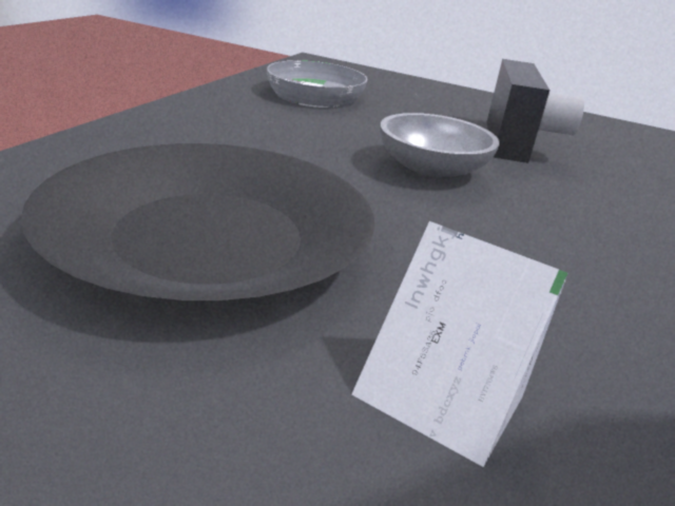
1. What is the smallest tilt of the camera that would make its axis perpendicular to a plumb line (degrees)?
30
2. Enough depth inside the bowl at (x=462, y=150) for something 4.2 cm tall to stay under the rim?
nope
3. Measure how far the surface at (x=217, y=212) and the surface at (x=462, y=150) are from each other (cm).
19.9
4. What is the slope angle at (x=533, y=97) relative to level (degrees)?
90
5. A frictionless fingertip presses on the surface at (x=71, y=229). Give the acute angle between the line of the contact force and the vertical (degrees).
28
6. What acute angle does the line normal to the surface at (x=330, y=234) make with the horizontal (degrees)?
62
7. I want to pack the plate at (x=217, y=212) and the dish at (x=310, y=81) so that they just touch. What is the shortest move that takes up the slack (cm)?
16.3
